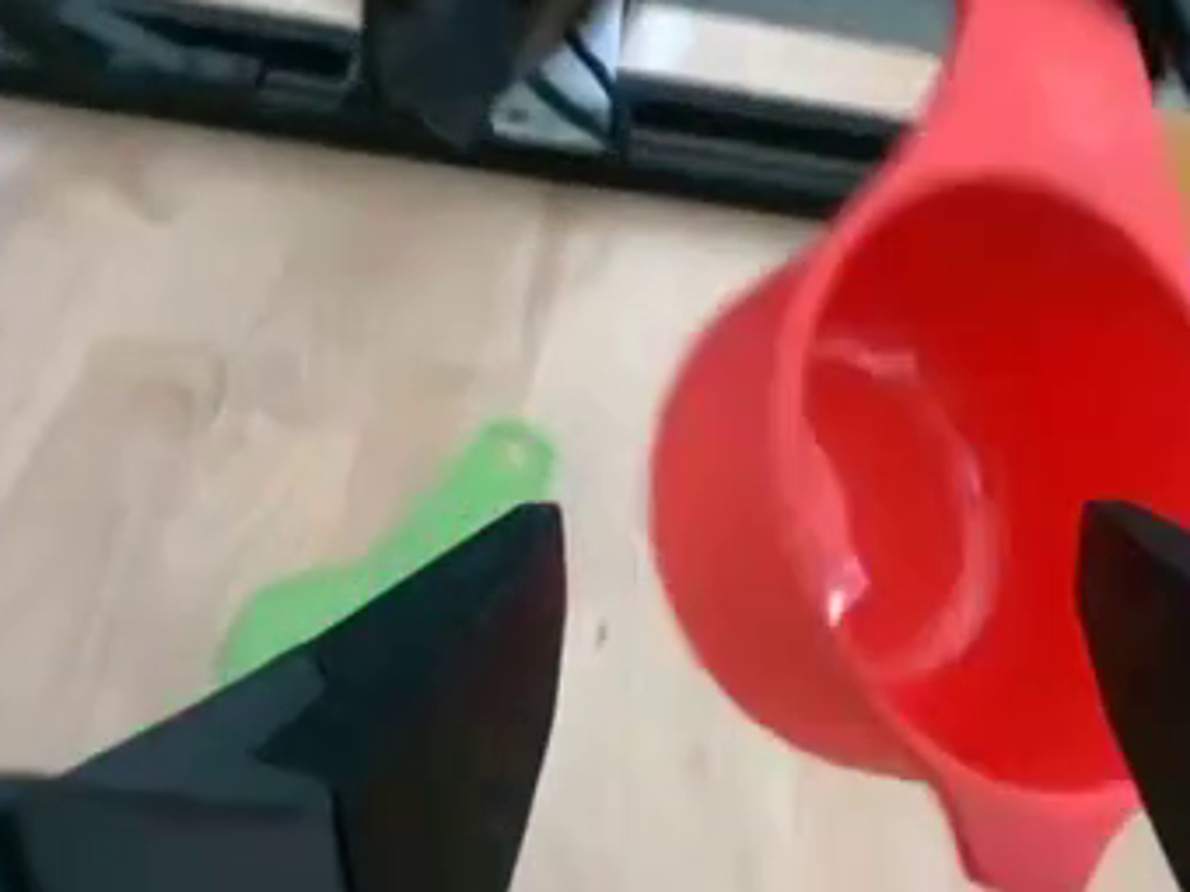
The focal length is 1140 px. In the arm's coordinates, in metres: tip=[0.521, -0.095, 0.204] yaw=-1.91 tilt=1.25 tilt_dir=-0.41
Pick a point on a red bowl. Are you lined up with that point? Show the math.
Red bowl: pixel (932, 505)
Spot straight below the gripper: (801, 590)
Error right in the picture ≈ 0.031 m
Error up in the picture ≈ 0.043 m
Picture right, in the arm's axes = (cos(yaw), sin(yaw)) = (cos(-1.91), sin(-1.91)) = (-0.333, -0.943)
Picture up, in the arm's axes = (-sin(yaw), cos(yaw)) = (0.943, -0.333)
Move = error right * picture right + error up * picture up = 0.031 * (-0.333, -0.943) + 0.043 * (0.943, -0.333) = (0.030, -0.044) m
Target = tip + move = (0.521, -0.095) + (0.030, -0.044) = (0.551, -0.139) m
Distance to move = sqrt(0.030^2 + (-0.044)^2) = 0.053 m
Lined up (within 0.02 m)? 0.053 >= 0.02, so no
